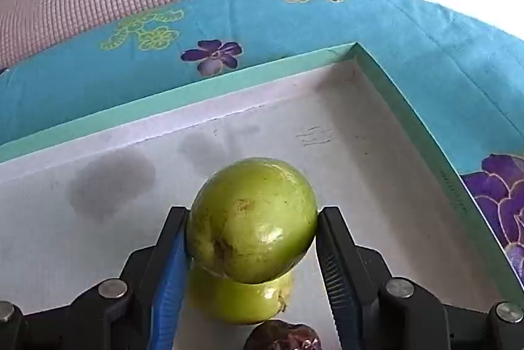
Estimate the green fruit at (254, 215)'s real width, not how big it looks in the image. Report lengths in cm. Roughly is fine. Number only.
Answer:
4
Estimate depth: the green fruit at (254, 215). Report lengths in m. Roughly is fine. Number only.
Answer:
0.10
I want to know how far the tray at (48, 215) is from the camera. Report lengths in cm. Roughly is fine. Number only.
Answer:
21
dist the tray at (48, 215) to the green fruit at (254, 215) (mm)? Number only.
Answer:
173
